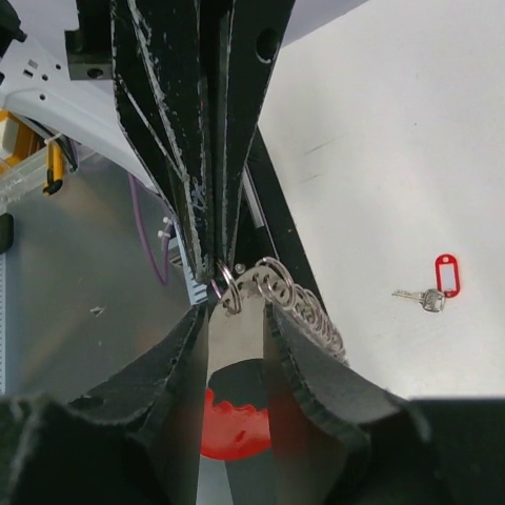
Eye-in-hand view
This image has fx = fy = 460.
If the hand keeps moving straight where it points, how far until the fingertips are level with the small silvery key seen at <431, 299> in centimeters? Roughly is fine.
19 centimeters
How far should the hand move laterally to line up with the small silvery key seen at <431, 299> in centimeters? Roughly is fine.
right: 21 centimeters
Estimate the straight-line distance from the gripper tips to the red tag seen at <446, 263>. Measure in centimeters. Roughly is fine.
41 centimeters
